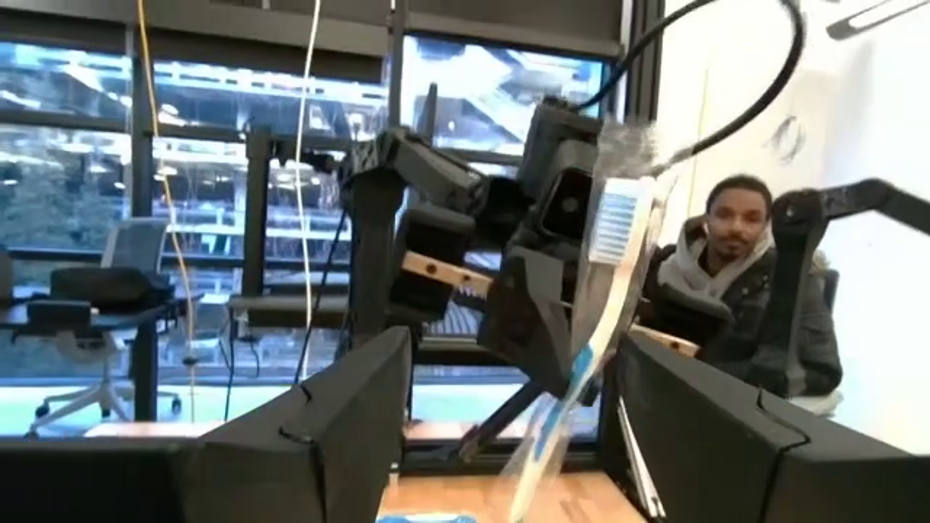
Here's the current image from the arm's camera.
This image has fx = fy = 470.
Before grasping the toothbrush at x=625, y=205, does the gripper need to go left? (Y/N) N
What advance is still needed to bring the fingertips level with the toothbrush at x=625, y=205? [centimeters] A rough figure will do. 6 centimeters
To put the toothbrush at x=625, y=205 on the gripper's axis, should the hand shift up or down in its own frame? up
